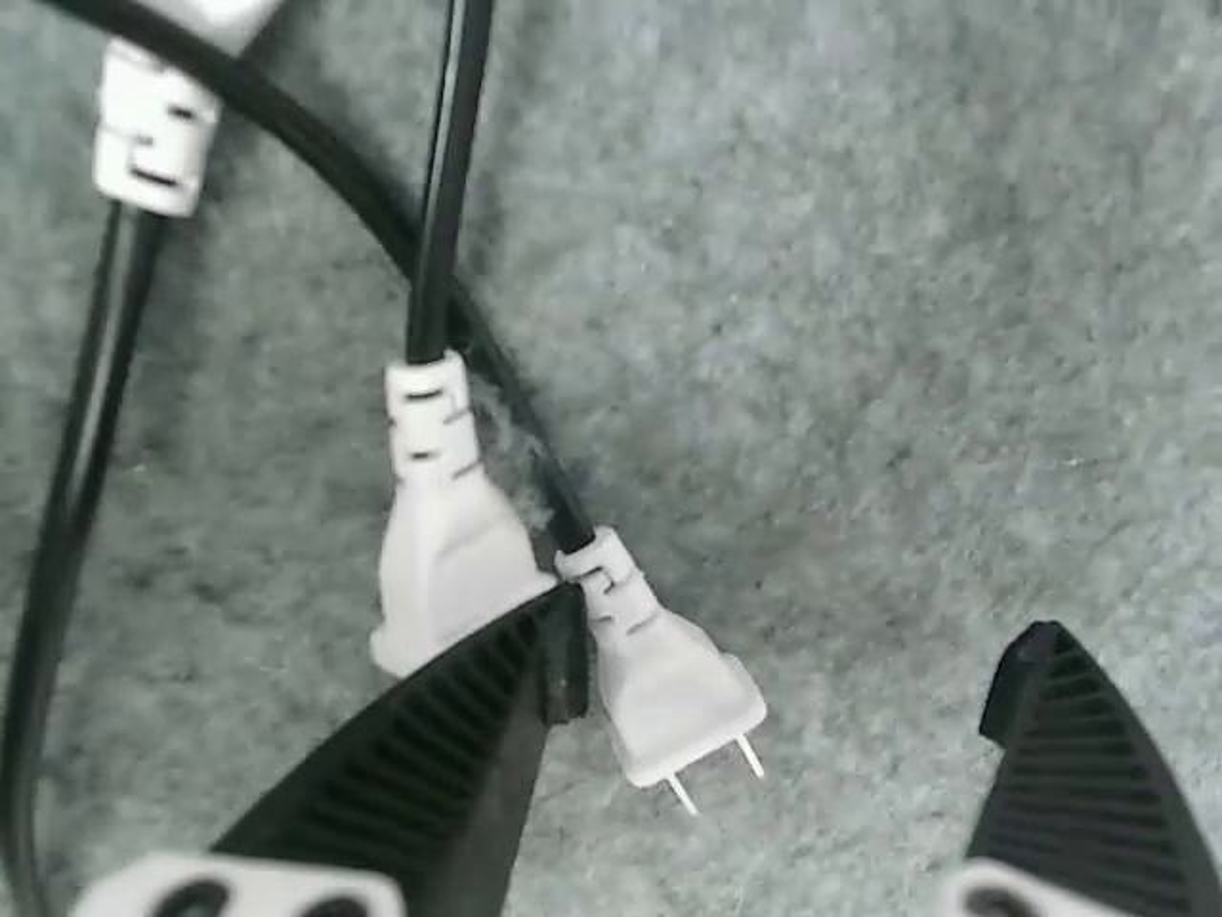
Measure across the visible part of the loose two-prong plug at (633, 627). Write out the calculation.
Real size: about 3.8 cm
Edges: (588, 546), (705, 755)
Apparent size = sqrt((705 - 588)^2 + (755 - 546)^2) = 240 px
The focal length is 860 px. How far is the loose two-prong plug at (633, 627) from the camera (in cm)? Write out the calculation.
Depth = focal length * real size / apparent size = 860 * 3.8 / 240 = 13.6 cm
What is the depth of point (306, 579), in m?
0.126
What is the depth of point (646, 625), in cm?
13.2
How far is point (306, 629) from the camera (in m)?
0.129
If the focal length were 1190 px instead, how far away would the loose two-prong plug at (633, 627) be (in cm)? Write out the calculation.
Depth = focal length * real size / apparent size = 1190 * 3.8 / 240 = 18.8 cm
